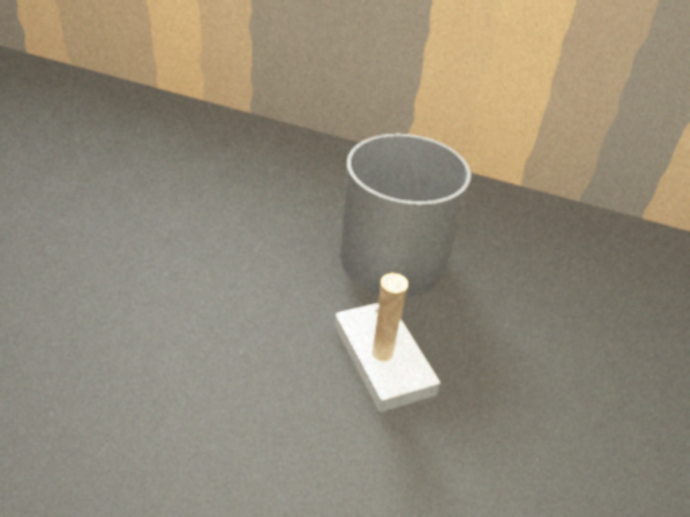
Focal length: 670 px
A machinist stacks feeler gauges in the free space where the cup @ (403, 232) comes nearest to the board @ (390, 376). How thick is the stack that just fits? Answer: Roughly 2 centimeters
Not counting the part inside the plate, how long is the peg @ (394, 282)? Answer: Roughly 7 centimeters
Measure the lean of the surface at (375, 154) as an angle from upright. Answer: Roughly 0 degrees
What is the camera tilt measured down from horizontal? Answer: Roughly 41 degrees
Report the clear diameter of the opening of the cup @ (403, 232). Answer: Roughly 9 centimeters
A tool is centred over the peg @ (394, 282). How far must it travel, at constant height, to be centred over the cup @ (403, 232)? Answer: Roughly 12 centimeters
